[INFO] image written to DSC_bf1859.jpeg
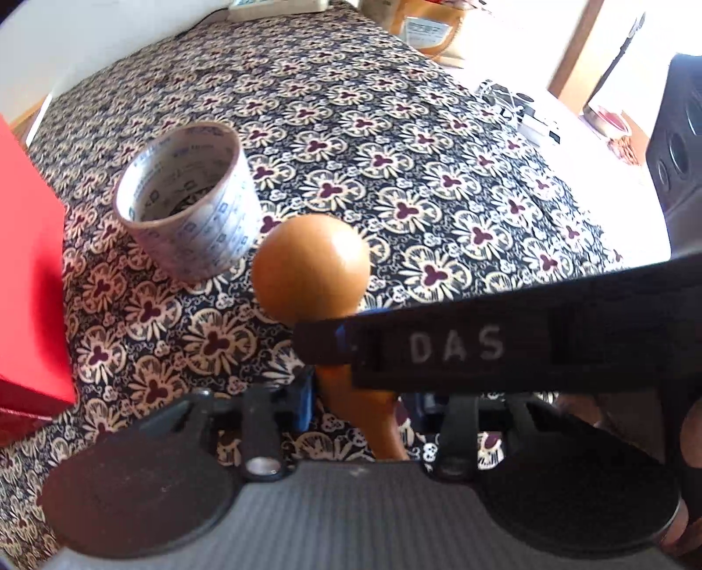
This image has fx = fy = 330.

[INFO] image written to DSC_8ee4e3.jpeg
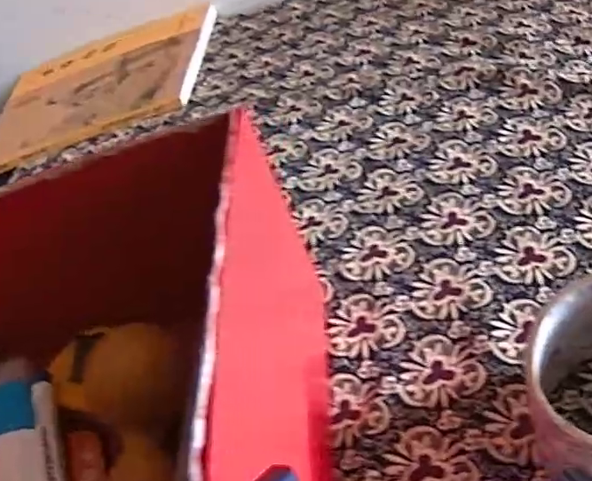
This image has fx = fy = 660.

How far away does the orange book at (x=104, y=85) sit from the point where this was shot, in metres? 0.624 meters.
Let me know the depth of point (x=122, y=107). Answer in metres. 0.581 meters.
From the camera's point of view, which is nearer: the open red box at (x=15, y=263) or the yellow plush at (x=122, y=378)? The yellow plush.
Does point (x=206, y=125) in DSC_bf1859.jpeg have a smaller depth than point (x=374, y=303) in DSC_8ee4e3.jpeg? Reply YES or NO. YES.
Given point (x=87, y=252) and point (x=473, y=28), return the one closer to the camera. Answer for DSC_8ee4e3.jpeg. Point (x=87, y=252).
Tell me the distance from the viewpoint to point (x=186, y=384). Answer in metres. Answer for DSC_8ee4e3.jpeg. 0.305 meters.
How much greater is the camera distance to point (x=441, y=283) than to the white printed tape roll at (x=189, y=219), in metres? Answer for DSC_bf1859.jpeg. 0.055 meters.
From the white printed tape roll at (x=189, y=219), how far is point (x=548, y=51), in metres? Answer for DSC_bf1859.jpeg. 1.308 meters.
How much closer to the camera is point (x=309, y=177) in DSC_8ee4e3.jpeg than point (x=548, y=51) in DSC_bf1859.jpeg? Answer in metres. 0.354 meters.
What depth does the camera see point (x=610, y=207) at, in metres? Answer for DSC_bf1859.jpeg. 0.425 meters.
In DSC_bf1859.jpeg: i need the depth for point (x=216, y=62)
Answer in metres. 0.306 meters.
